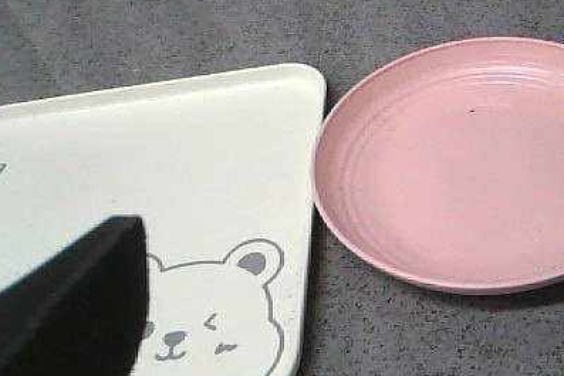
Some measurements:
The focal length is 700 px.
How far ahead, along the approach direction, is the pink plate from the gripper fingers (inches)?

10.8 in

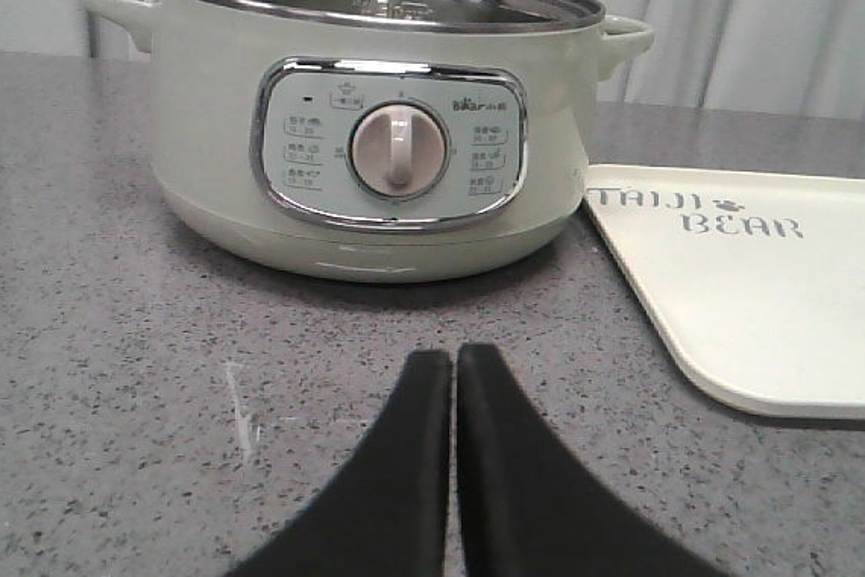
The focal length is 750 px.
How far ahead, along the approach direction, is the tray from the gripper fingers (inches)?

10.0 in

